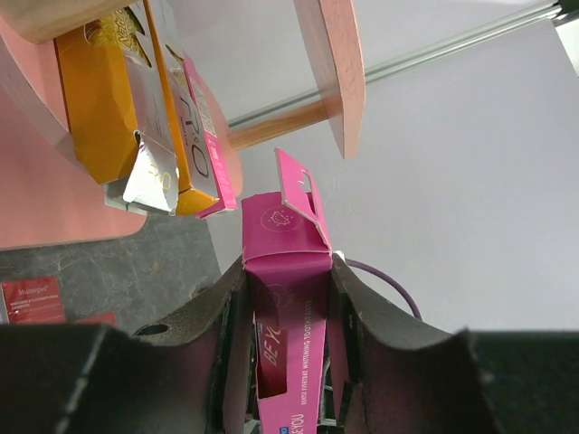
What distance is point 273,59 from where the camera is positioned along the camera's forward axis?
2.379 ft

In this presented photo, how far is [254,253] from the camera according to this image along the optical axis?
122 mm

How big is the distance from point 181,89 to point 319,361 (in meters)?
0.219

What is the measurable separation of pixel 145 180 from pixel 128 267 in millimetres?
373

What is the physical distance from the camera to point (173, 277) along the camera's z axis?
0.632 meters

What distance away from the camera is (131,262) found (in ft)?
1.736

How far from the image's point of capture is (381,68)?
2.807ft

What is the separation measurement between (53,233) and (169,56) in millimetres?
234

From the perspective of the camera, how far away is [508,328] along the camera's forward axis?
769 millimetres

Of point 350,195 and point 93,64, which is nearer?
point 93,64

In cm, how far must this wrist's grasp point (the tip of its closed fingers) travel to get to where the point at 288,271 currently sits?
2.8

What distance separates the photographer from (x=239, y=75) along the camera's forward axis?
2.432 feet

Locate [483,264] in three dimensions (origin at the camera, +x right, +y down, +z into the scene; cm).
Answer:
(42.5, 10.4, 79.1)

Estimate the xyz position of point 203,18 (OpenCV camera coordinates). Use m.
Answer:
(-0.148, -0.324, 0.568)

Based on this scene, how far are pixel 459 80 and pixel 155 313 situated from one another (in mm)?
825

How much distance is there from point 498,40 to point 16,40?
96.3cm

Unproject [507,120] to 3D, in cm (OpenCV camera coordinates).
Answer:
(49.1, -22.6, 81.1)

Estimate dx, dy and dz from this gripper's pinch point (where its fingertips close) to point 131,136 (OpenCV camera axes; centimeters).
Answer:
(-8.6, -6.3, 4.0)

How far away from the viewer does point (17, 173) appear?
0.350m

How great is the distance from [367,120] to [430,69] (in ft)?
0.635

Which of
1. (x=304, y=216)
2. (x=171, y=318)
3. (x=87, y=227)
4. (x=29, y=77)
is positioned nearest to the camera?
(x=171, y=318)

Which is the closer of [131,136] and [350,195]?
[131,136]

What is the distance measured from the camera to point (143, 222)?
54.3 cm

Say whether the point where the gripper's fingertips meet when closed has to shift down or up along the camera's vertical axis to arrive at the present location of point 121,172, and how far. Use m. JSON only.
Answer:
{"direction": "up", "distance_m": 0.044}

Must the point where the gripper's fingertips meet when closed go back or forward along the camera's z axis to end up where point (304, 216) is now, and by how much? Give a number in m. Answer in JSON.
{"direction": "back", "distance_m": 0.021}

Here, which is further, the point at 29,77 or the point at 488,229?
the point at 488,229

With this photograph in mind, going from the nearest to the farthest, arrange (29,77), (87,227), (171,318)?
(171,318), (29,77), (87,227)
